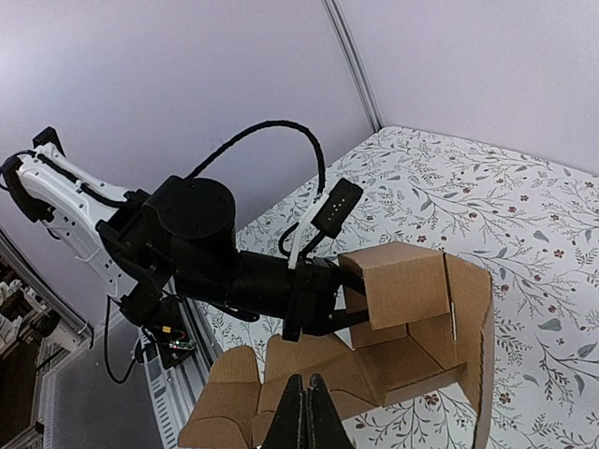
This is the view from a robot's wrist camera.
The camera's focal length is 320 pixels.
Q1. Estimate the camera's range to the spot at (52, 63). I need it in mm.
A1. 476

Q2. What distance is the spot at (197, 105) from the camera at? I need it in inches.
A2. 26.9

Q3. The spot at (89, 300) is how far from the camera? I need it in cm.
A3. 68.6

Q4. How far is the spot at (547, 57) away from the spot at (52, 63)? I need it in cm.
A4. 97.1

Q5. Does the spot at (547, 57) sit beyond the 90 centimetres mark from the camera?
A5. No

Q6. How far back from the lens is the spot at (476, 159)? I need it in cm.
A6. 61.5

